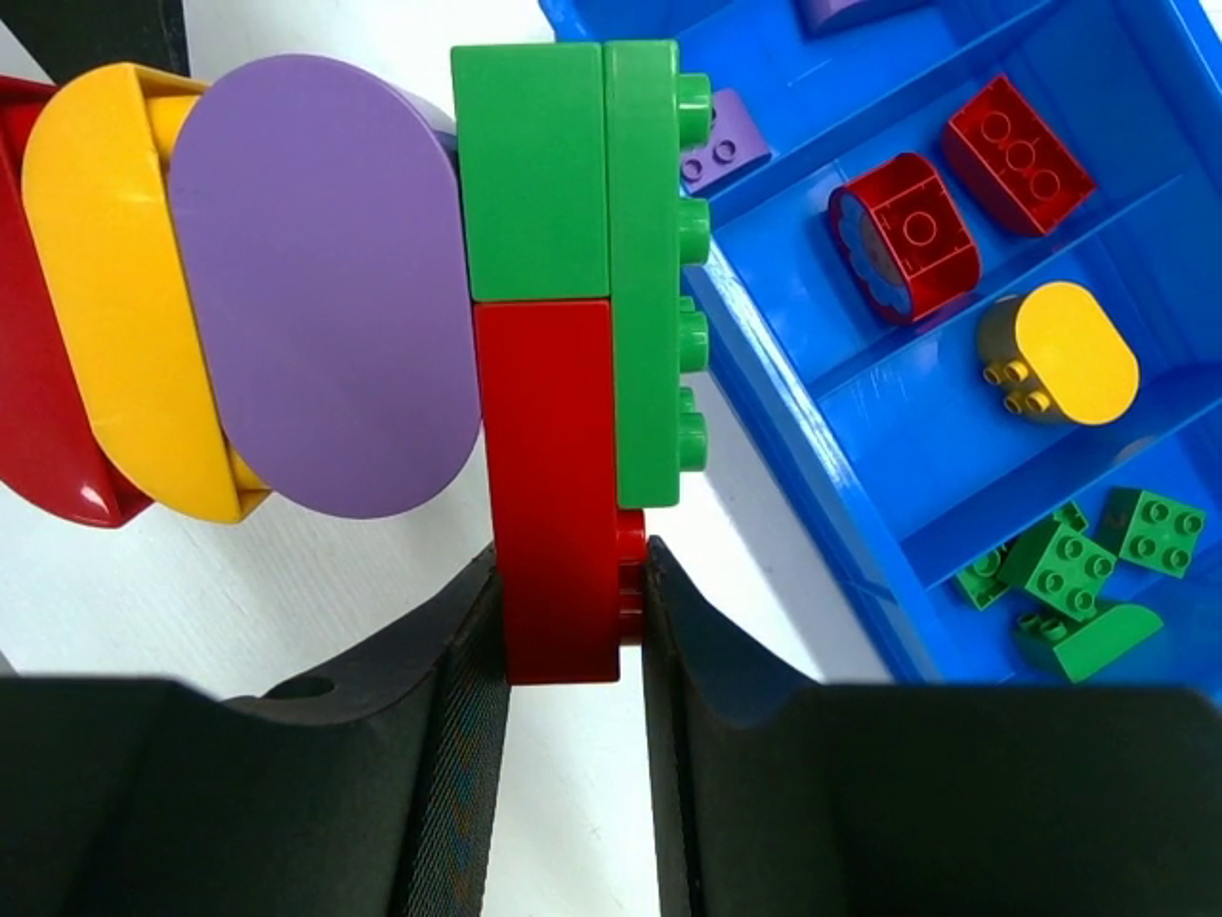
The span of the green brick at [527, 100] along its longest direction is 1.3 in.
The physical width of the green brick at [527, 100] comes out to 0.8 in.
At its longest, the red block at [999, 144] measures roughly 2.5 in.
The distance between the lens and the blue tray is 13.2 in.
